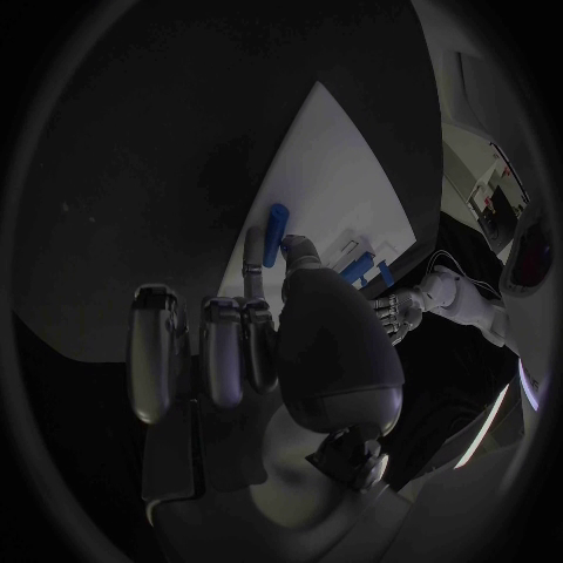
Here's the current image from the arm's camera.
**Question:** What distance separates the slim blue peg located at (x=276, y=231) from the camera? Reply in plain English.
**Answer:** The camera is separated from the slim blue peg located at (x=276, y=231) by 0.119 m.

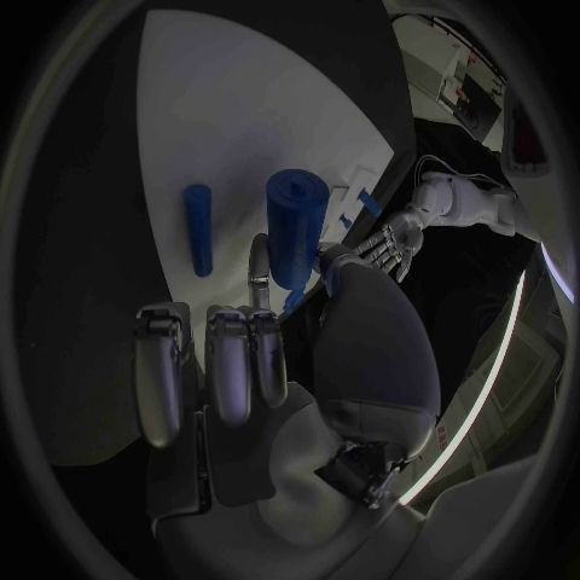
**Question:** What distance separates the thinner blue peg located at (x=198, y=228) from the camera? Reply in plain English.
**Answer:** The camera is separated from the thinner blue peg located at (x=198, y=228) by 0.076 m.

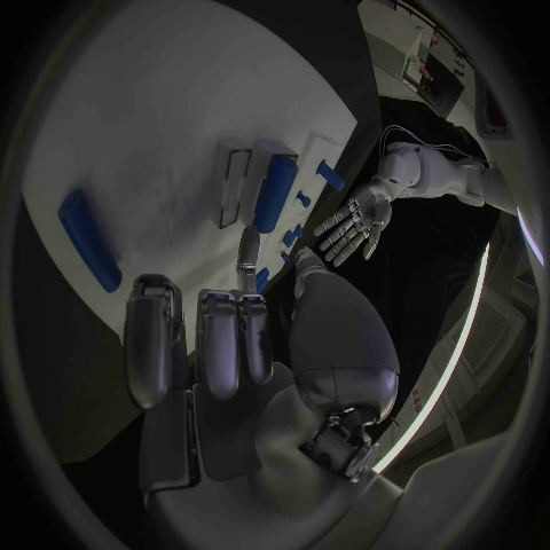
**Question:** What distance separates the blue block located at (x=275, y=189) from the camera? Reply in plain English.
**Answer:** The camera is separated from the blue block located at (x=275, y=189) by 0.114 m.

